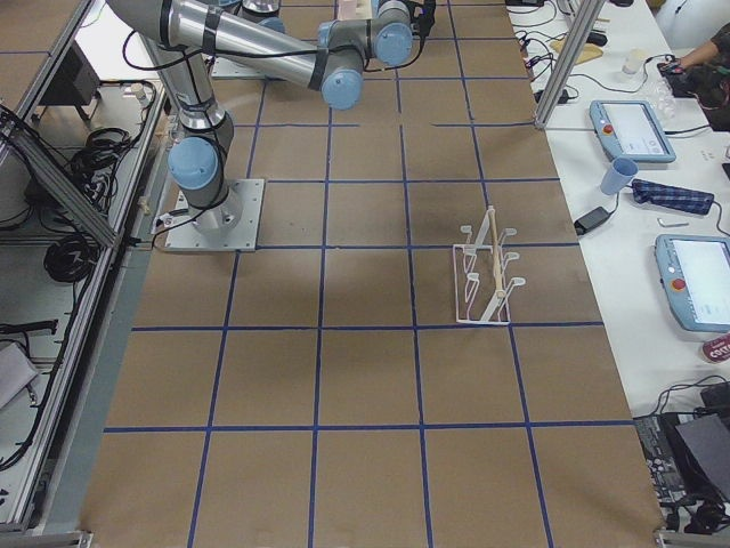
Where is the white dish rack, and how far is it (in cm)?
(485, 289), 110.7 cm
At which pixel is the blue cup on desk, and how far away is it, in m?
(621, 171), 1.301 m
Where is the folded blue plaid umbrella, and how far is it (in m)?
(679, 198), 1.307 m
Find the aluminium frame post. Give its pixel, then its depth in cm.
(582, 25), 110.7 cm
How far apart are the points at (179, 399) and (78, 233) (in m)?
1.380
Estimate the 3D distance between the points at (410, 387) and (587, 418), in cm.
40.4
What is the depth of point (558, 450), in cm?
91.5
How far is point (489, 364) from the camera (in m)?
1.009
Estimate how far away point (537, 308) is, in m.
1.082
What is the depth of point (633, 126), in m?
1.476
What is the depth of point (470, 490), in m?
0.879
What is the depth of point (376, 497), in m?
0.876
